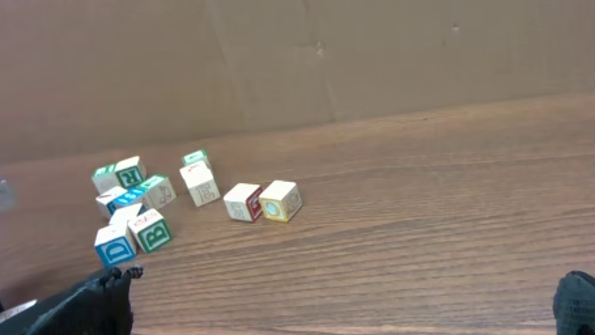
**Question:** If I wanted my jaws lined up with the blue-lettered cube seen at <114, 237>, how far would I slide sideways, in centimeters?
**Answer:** left 24.5 cm

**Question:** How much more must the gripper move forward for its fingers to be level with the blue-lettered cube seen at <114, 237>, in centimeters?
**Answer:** about 27.3 cm

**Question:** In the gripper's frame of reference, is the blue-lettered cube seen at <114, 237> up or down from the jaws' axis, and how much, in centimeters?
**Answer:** down 20.1 cm

